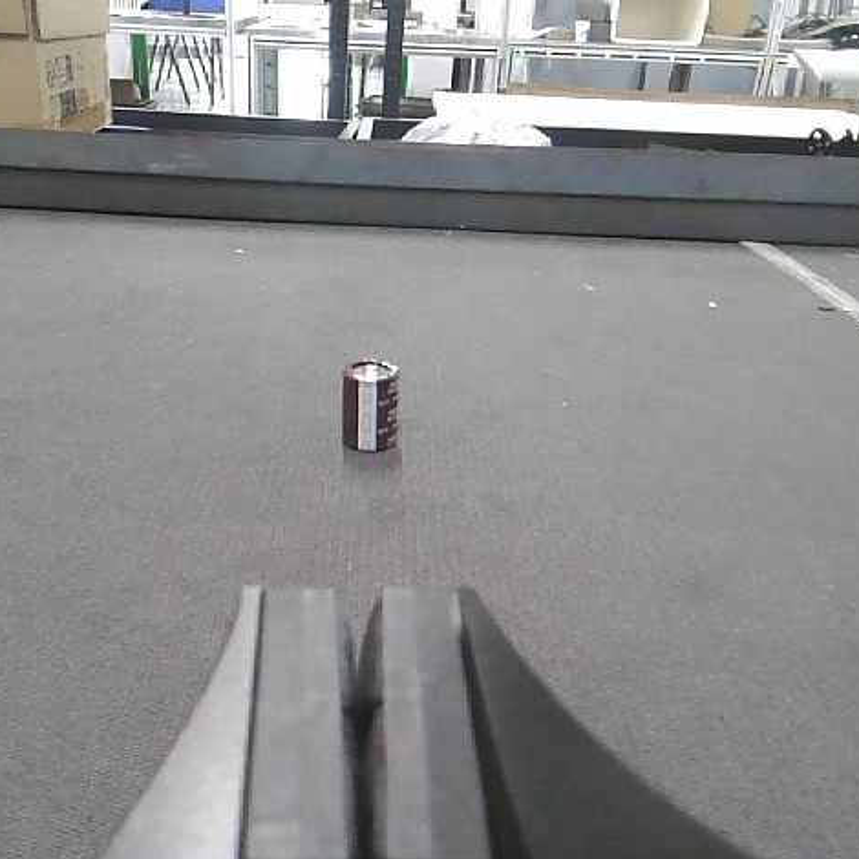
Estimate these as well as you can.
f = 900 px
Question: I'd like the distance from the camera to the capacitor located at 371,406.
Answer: 472 mm or so.

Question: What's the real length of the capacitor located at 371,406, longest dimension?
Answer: Maybe 49 mm.

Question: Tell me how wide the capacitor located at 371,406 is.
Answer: About 29 mm across.

